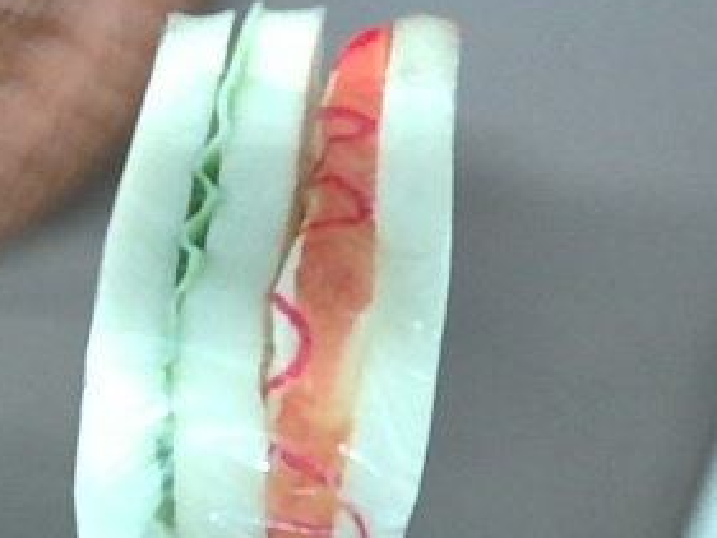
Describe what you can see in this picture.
A white-bread sandwich is seen with its layers facing the camera, with green and orange-red fillings and some thin pinkish-red curls. Behind it is a plain grey background, and a blurry brown shape fills the upper left corner.
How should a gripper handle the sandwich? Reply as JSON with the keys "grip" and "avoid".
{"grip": "hold gently across the outer bread faces with light, even pressure", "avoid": "squeezing hard enough to crush the bread or push out the filling"}
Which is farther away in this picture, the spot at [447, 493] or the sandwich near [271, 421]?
the spot at [447, 493]
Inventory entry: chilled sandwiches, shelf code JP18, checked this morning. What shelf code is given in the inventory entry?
Shelf code JP18
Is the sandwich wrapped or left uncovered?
It appears to be wrapped in clear plastic.
